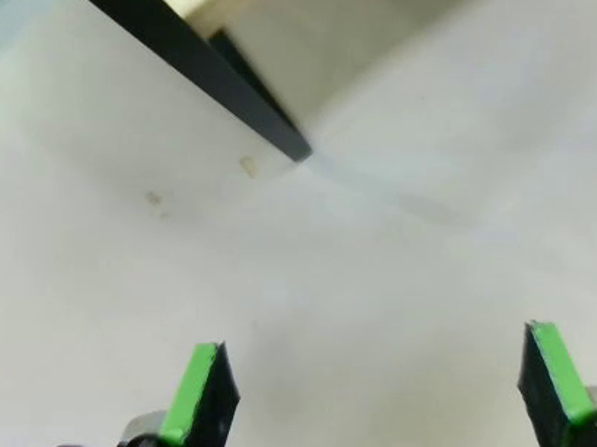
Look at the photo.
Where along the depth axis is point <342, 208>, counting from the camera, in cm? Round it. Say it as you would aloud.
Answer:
twenty-eight centimetres
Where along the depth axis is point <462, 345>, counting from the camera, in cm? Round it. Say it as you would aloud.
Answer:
twenty-six centimetres
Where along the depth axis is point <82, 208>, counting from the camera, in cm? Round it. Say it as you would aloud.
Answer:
thirty-one centimetres
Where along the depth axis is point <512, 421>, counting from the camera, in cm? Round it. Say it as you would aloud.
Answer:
twenty-five centimetres
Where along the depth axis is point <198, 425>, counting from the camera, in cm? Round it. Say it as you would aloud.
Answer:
eleven centimetres
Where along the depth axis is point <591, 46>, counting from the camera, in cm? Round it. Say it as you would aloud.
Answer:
twenty-five centimetres
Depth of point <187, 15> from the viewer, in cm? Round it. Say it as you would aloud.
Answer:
twelve centimetres
